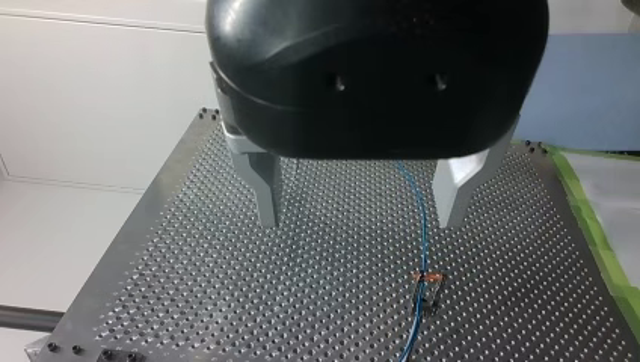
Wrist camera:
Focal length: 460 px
**Estimate depth: the spot at pixel x=361, y=266.**
724 millimeters

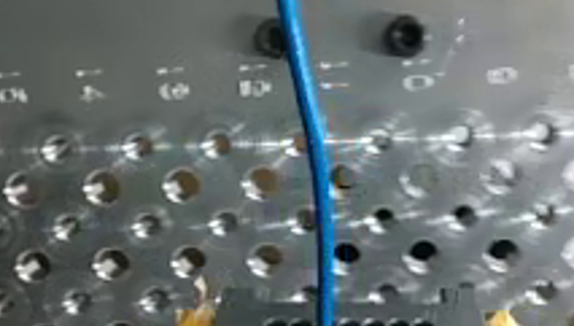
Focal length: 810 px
**Estimate depth: the spot at pixel x=33, y=311.**
215 millimeters

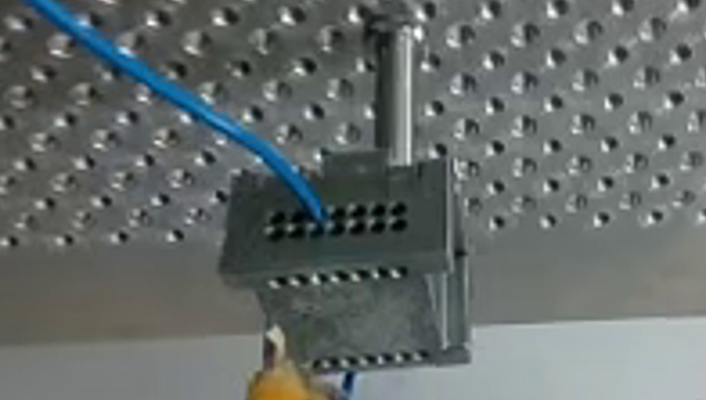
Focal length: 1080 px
**Estimate depth: the post seen at x=390, y=84.**
326 millimeters

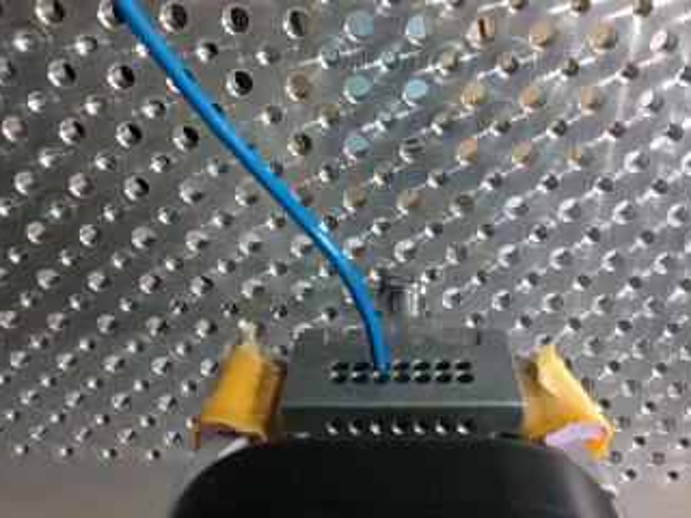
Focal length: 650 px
**Estimate depth: the spot at pixel x=532, y=33.**
214 millimeters

